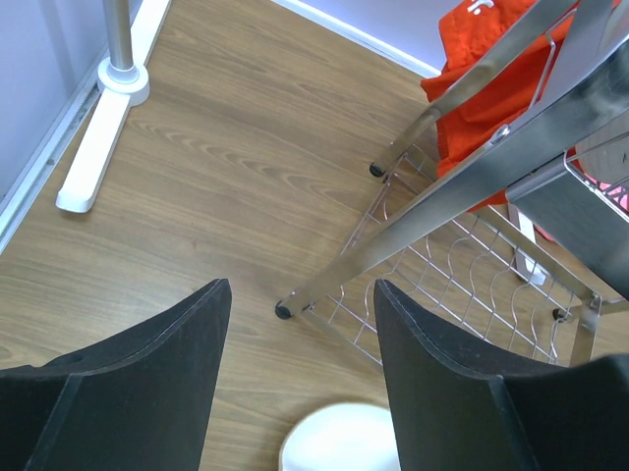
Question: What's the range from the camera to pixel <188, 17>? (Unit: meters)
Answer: Approximately 0.564 meters.

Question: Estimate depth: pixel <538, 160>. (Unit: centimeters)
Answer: Approximately 15.3 centimeters.

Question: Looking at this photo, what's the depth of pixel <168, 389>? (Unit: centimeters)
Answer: Approximately 9.0 centimeters.

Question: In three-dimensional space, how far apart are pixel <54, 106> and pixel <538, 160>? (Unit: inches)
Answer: Approximately 20.9 inches.

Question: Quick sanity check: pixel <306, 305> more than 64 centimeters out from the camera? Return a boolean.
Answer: False

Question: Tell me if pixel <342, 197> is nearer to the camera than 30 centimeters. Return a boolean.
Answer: False

